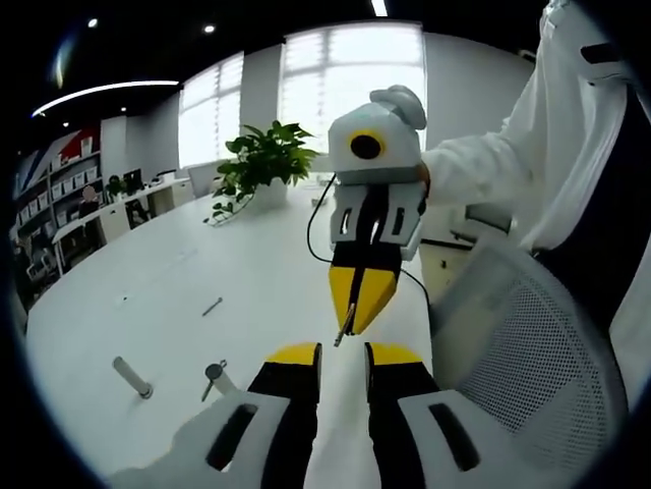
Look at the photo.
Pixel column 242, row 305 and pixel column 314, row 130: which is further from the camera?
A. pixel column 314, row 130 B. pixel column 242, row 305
A
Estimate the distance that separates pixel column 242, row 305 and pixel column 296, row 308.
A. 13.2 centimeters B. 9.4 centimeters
B
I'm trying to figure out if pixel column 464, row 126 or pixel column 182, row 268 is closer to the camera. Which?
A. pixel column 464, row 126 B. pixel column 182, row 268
B
